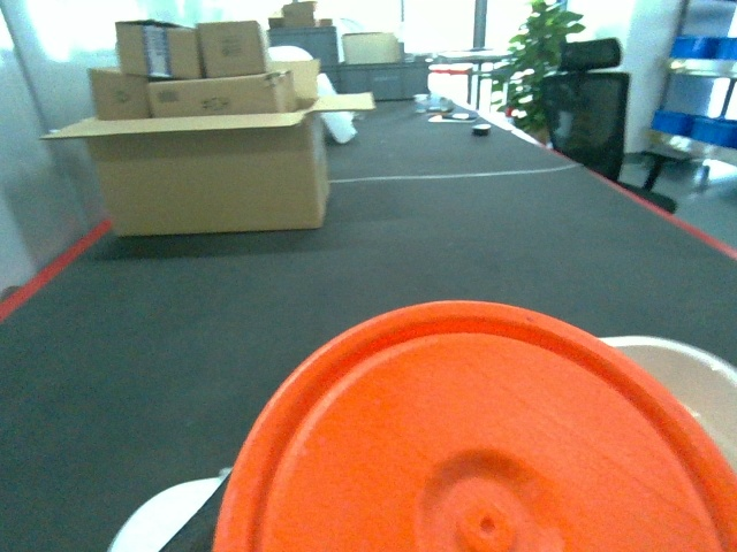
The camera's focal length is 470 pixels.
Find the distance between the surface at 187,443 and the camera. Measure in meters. About 0.506 m
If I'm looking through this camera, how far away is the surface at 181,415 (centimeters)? About 54.2 cm
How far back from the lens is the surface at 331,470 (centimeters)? About 7.4 cm
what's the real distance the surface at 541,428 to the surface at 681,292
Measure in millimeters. About 814 mm
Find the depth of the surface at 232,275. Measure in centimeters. About 85.0 cm
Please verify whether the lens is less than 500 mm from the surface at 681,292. No
